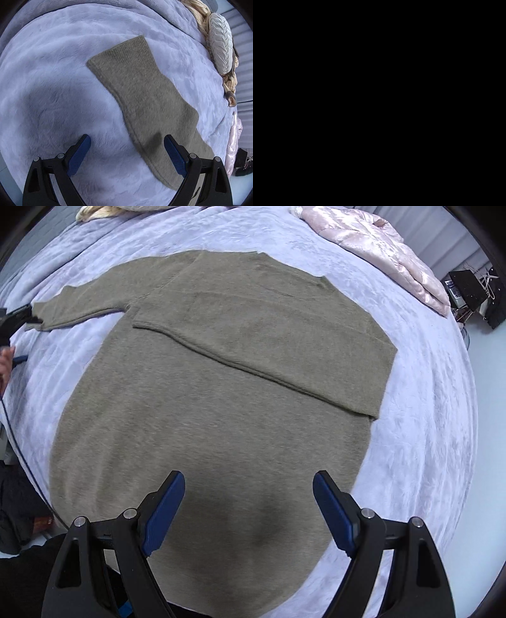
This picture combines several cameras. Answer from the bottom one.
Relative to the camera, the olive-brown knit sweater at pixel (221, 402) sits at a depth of 8.6 inches.
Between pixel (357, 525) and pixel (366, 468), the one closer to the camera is pixel (357, 525).
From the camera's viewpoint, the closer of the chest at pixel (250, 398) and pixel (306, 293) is the chest at pixel (250, 398).
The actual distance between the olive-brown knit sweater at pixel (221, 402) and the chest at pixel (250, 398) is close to 1.3 inches.
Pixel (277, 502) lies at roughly 8.1 inches from the camera.
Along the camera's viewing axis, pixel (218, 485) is 7.9 inches out.
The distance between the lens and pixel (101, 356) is 8.2 inches.
